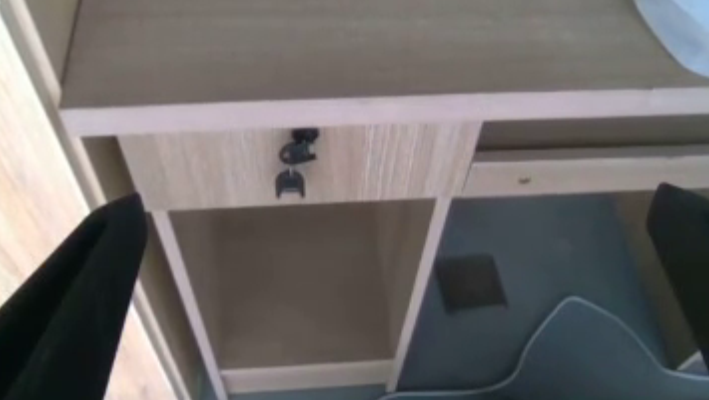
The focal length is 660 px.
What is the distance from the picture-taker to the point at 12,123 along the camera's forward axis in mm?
461

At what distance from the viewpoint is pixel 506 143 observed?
1.928ft

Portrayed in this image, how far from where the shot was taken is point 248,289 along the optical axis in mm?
1036

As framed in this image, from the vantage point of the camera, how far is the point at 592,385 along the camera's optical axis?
109.2cm

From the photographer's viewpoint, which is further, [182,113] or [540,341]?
[540,341]

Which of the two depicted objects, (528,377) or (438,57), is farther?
(528,377)

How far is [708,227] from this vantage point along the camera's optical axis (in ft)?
0.389

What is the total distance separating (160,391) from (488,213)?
71.6cm

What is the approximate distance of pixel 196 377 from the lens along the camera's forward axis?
97.4 centimetres

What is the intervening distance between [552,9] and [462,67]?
112 mm

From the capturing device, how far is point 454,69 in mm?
509

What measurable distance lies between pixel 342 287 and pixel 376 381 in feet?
0.536

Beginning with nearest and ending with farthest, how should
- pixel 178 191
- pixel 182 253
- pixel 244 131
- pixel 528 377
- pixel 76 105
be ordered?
1. pixel 76 105
2. pixel 244 131
3. pixel 178 191
4. pixel 182 253
5. pixel 528 377

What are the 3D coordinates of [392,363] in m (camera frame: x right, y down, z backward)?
(0.057, 0.250, -0.979)

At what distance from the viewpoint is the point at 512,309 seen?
1.169m

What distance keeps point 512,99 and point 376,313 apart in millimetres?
591

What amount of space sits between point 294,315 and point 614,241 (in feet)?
2.152

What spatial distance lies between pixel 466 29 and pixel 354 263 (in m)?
0.600

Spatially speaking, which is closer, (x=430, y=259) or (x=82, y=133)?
(x=82, y=133)

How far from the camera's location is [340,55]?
51.0 centimetres

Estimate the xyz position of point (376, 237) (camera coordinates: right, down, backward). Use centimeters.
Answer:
(3.6, 6.6, -110.2)

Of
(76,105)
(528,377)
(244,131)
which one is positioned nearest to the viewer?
(76,105)

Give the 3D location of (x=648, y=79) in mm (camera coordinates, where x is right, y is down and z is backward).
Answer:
(227, -92, -516)
